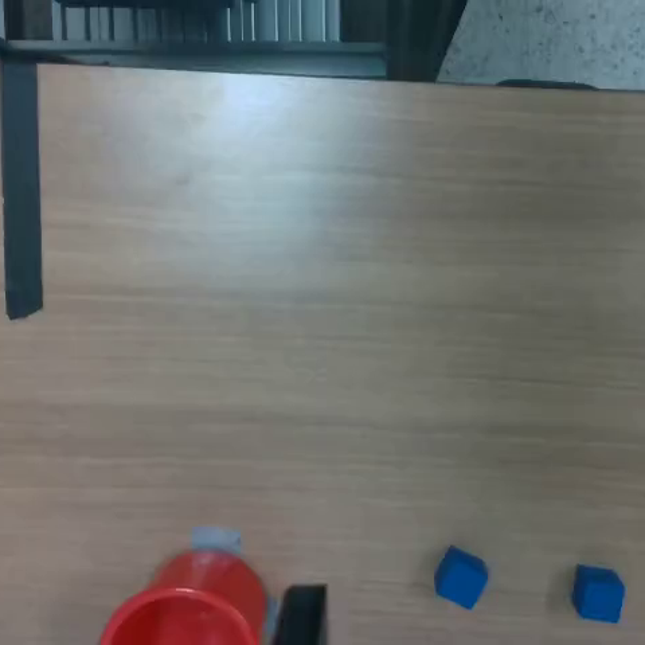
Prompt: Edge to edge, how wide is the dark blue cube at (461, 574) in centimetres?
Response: 3.1 cm

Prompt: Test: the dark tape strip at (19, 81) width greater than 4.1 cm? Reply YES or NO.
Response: NO

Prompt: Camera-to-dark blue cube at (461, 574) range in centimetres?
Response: 52.2 cm

